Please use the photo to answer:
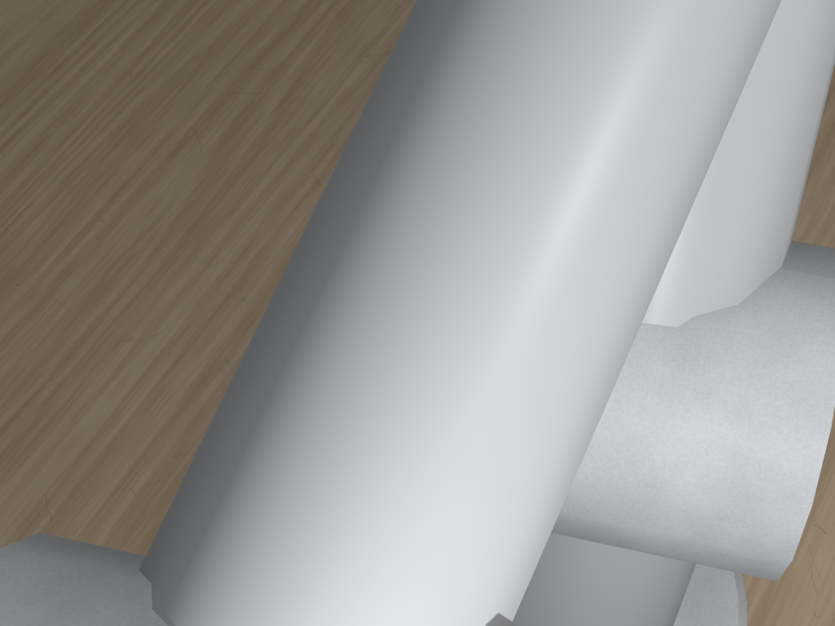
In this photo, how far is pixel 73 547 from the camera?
0.30 m

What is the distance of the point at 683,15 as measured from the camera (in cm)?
29.8

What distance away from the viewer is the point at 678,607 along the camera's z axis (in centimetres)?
51.5

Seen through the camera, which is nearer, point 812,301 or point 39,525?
point 812,301

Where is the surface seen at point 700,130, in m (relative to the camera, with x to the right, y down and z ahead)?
(0.059, -0.038, 0.306)

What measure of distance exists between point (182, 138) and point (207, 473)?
0.45m

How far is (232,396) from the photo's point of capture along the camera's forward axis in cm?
29.9

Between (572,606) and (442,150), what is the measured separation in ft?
0.74

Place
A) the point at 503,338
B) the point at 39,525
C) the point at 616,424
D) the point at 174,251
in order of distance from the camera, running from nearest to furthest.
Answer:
the point at 503,338 → the point at 616,424 → the point at 39,525 → the point at 174,251

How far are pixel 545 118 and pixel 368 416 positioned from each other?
0.07 meters

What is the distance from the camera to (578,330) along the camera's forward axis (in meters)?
0.29

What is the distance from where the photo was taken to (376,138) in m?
0.30

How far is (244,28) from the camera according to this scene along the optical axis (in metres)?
0.77

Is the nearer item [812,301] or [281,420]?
[281,420]

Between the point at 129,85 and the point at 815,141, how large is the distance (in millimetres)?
437

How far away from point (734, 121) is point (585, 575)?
158 millimetres

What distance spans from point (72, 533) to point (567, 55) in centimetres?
37.1

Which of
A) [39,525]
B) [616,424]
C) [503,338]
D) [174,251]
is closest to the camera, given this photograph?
[503,338]

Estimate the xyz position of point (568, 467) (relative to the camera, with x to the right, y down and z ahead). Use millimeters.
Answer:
(31, 32, 300)

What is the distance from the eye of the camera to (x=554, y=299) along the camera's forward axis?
285 millimetres

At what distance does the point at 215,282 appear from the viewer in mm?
668

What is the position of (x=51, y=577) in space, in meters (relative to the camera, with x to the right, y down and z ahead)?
(-0.071, 0.052, 0.285)

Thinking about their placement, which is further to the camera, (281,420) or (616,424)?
(616,424)
